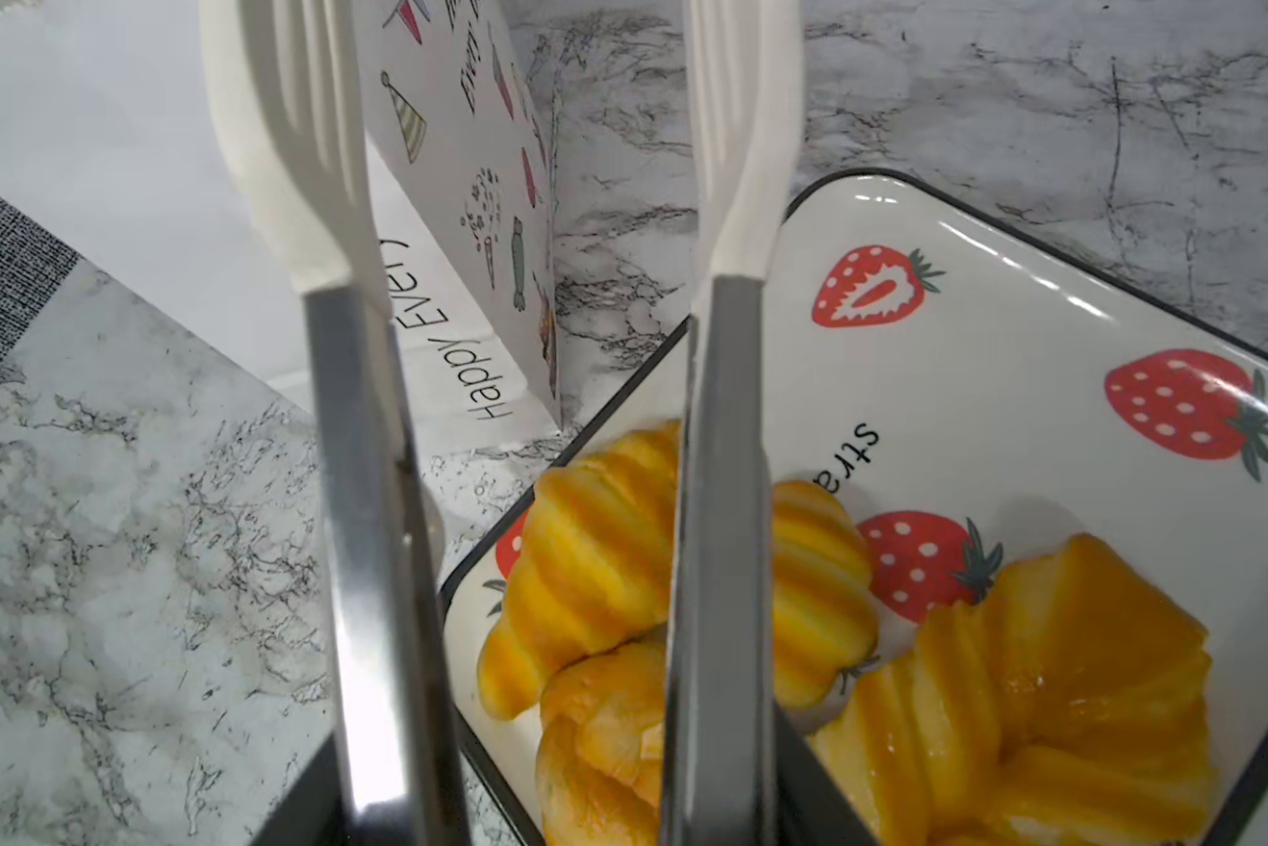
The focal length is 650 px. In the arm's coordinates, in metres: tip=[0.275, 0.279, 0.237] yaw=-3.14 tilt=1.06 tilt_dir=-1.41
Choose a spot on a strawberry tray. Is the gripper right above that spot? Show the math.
Strawberry tray: pixel (1075, 337)
Spot straight below the gripper: (562, 702)
Gap right in the image ≈ 0.194 m
Gap up in the image ≈ 0.155 m
Image right, in the arm's axes = (cos(yaw), sin(yaw)) = (cos(-3.14), sin(-3.14)) = (-1.000, -0.002)
Image up, in the arm's axes = (-sin(yaw), cos(yaw)) = (0.002, -1.000)
Move = gap right × image right + gap up × image up = 0.194 × (-1.000, -0.002) + 0.155 × (0.002, -1.000) = (-0.194, -0.155) m
New position = tip + move = (0.275, 0.279) + (-0.194, -0.155) = (0.081, 0.124) m
Length of the move = √((-0.194)² + (-0.155)²) = 0.248 m
Lined up (within 0.02 m)? 0.248 ≥ 0.02, so no
